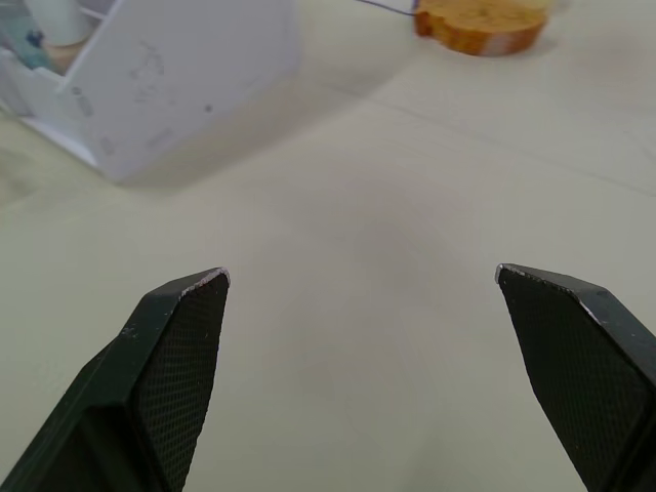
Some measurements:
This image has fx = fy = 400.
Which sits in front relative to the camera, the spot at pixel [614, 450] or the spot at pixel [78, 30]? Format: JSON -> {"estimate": "spot at pixel [614, 450]"}
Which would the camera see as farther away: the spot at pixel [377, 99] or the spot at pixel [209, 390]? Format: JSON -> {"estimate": "spot at pixel [377, 99]"}
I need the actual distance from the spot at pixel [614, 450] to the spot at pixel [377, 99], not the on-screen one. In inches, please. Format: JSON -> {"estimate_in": 11.6}
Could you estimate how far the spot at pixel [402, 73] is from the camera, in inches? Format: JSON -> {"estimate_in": 13.5}
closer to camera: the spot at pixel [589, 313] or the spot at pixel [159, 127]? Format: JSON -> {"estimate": "spot at pixel [589, 313]"}
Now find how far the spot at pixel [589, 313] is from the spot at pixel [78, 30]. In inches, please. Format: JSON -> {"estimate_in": 10.7}
